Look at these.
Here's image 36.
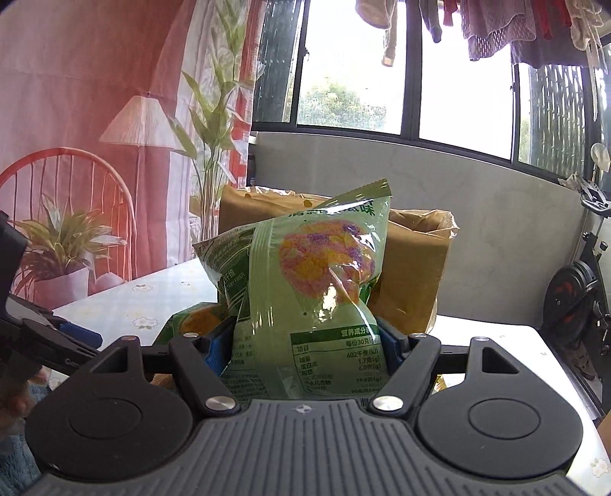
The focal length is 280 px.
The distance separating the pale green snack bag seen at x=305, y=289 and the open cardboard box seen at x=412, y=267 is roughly 181 mm.
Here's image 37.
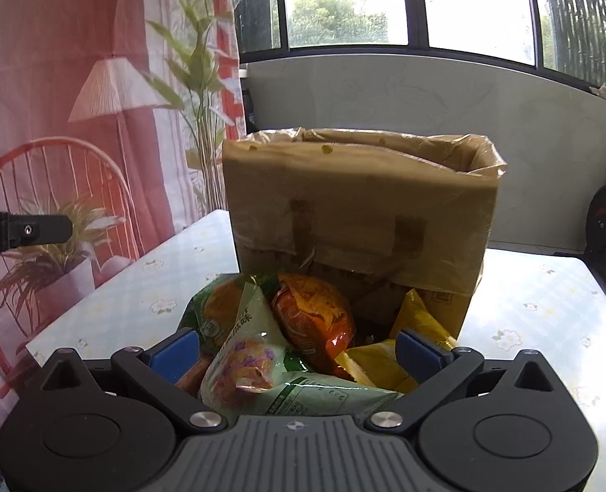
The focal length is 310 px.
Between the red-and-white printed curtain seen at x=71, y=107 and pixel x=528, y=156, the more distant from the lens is pixel x=528, y=156.
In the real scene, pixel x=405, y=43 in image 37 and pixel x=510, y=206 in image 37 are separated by 1056 mm, point to point.
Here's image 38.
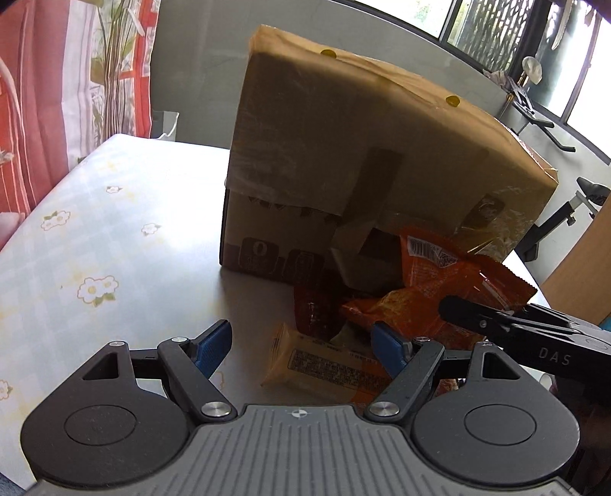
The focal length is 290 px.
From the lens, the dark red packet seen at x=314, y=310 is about 263 mm away.
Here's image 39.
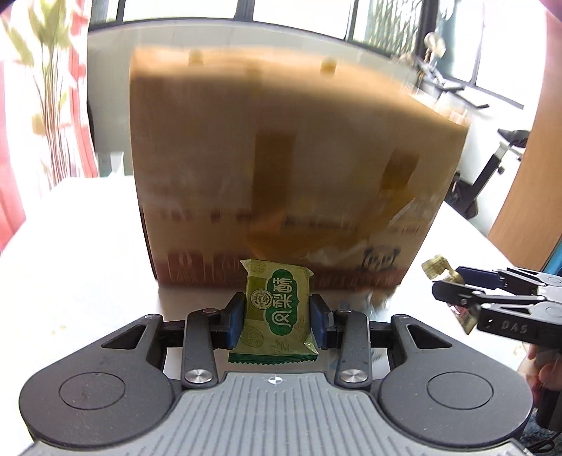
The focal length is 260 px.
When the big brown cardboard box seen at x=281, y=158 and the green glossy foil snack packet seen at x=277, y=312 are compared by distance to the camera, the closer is the green glossy foil snack packet.
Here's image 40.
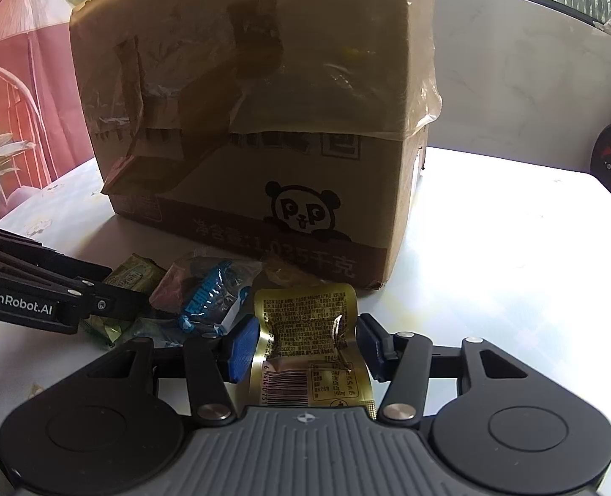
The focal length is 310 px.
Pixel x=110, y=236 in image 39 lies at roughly 314 mm from the camera.
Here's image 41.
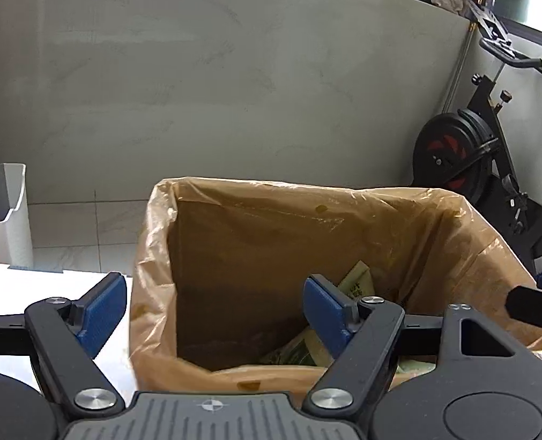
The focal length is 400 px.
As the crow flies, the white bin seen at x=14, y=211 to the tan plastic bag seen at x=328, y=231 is 800 mm.
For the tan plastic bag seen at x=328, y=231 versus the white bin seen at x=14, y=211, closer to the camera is the tan plastic bag.
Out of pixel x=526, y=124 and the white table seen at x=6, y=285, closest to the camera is the white table seen at x=6, y=285.
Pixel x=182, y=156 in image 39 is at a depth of 180 mm.
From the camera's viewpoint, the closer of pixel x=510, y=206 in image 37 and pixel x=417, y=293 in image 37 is pixel x=417, y=293 in image 37.
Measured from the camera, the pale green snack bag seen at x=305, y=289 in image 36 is 116 mm away.
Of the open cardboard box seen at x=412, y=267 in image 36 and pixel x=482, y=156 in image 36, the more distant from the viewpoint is pixel x=482, y=156 in image 36.
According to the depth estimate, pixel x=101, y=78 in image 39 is 953 mm from the camera.
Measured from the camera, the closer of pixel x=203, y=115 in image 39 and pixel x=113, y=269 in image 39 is pixel x=203, y=115 in image 39.
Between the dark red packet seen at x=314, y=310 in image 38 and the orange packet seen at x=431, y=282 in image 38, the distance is 112 mm.
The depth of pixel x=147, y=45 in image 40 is 152 mm.
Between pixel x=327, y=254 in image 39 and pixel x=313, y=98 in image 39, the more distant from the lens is pixel x=327, y=254 in image 39.
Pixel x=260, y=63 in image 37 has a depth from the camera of 1431 mm.
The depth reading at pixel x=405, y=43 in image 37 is 1314 mm.
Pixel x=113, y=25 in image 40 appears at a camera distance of 150 mm.
